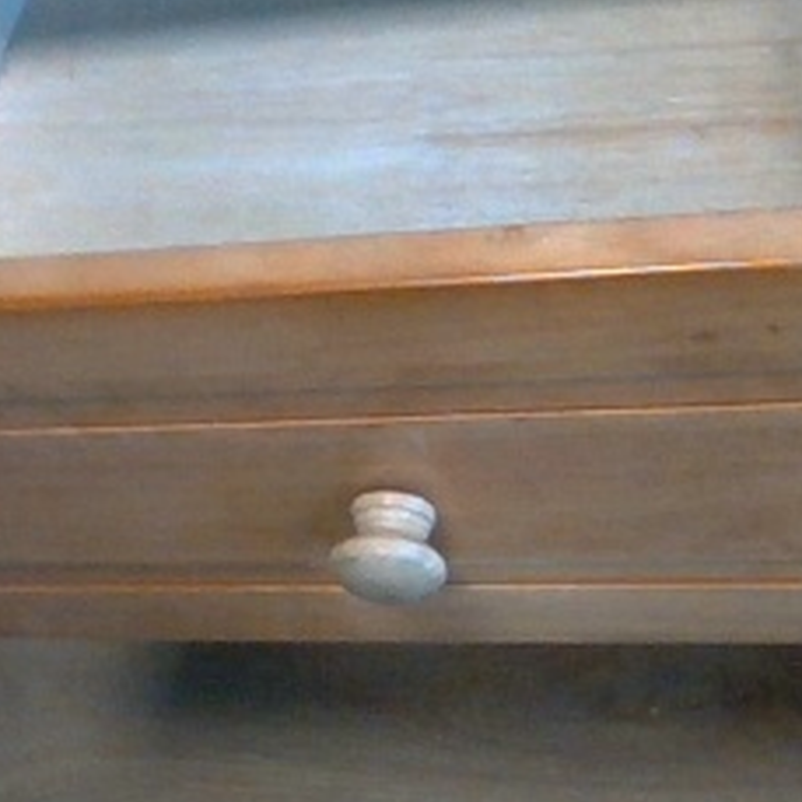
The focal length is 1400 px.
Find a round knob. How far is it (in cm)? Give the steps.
Pixel: (386, 562)
Endpoints: (388, 492), (388, 604)
Size in pixels = 604 - 492 = 112 px
Real size: about 2.3 cm
Distance = focal length * real size / size in pixels = 1400 * 2.3 / 112 = 28.7 cm
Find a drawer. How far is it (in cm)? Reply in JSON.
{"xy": [688, 166], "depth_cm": 39.8}
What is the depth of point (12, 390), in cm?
29.0
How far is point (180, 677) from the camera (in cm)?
67.4
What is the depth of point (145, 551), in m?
0.34
